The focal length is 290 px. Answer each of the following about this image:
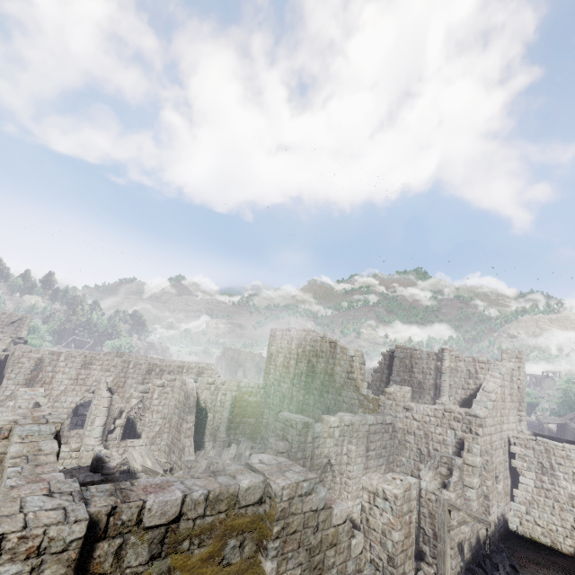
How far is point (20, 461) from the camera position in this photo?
5.32 m

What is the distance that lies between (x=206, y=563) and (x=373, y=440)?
582 inches

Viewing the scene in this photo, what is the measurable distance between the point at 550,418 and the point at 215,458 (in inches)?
2137

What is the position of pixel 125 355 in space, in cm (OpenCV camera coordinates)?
(-1881, 787, 3334)

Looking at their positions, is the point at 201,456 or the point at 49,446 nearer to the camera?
the point at 49,446

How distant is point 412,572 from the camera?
9.34 meters

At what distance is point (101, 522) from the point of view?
429 cm

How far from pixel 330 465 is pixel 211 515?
38.2 feet

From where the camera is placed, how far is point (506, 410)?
20.1m

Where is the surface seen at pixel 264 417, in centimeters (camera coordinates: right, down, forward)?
(-233, 1322, 2927)

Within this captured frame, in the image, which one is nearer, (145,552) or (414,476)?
(145,552)

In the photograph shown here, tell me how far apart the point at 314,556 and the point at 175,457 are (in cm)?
1746

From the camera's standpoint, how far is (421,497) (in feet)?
41.6

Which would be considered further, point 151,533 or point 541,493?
point 541,493

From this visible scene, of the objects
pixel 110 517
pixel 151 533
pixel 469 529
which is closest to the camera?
pixel 110 517

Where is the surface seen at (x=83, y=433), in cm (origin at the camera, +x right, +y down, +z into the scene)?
(-1423, 1016, 2002)

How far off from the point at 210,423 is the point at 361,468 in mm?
14782

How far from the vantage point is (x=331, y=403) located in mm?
24125

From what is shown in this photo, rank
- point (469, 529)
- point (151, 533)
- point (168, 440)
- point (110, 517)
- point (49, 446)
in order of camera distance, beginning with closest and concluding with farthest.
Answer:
point (110, 517) < point (151, 533) < point (49, 446) < point (469, 529) < point (168, 440)

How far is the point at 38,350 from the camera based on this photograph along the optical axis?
21.1 meters

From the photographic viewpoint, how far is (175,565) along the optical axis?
486 centimetres

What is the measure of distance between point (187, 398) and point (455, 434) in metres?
18.3

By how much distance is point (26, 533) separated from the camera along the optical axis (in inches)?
140
